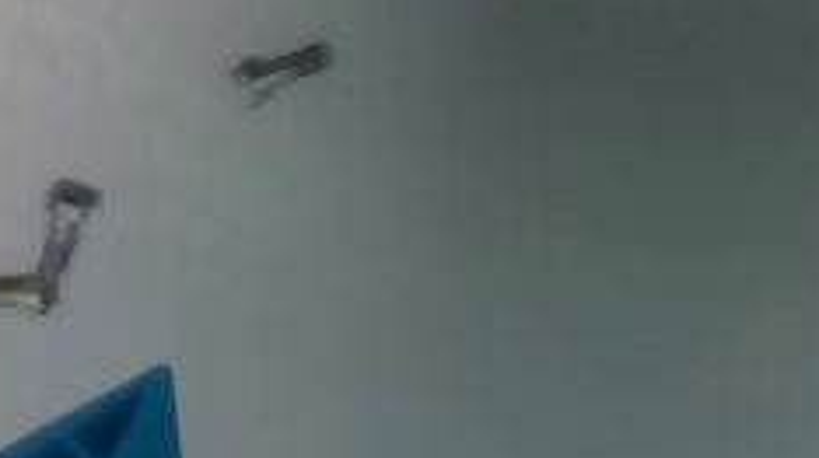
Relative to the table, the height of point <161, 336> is 0.0 cm.
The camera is 32.0 cm above the table.
